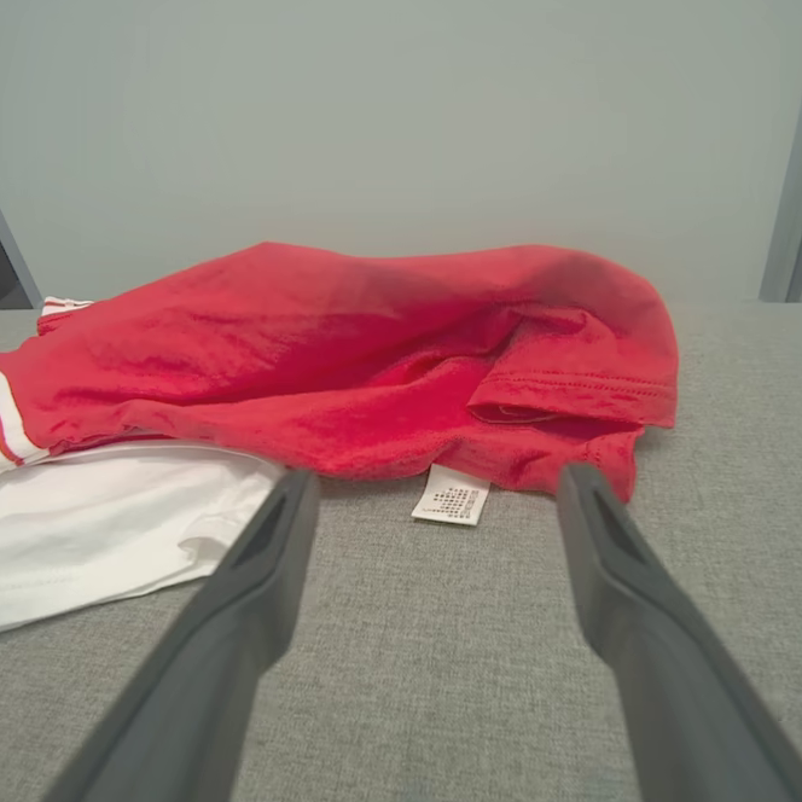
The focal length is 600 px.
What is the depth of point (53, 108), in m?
0.693
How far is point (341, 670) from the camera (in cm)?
18.2
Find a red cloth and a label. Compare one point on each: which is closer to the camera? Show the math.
Red cloth: at (481, 362), depth ≈ 28.2 cm
Label: at (454, 495), depth ≈ 23.8 cm
Comparison: 23.8 < 28.2
Answer: label
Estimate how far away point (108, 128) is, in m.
0.696
